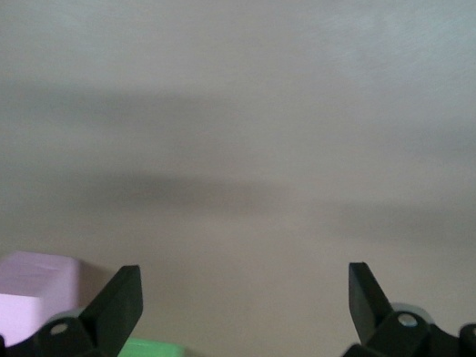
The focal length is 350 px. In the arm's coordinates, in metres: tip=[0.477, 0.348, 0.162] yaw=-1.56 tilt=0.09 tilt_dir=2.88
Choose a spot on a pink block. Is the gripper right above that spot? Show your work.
Pink block: pixel (27, 288)
Spot straight below the gripper: (260, 168)
Offset right in the picture ≈ -0.195 m
Offset up in the picture ≈ -0.087 m
Picture right, in the arm's axes = (cos(yaw), sin(yaw)) = (cos(-1.56), sin(-1.56)) = (0.011, -1.000)
Picture up, in the arm's axes = (-sin(yaw), cos(yaw)) = (1.000, 0.011)
Move = offset right × picture right + offset up × picture up = -0.195 × (0.011, -1.000) + (-0.087) × (1.000, 0.011) = (-0.089, 0.194) m
New position = tip + move = (0.477, 0.348) + (-0.089, 0.194) = (0.388, 0.542) m
Distance to move = √((-0.089)² + 0.194²) = 0.213 m
Lined up (within 0.02 m)? 0.213 ≥ 0.02, so no
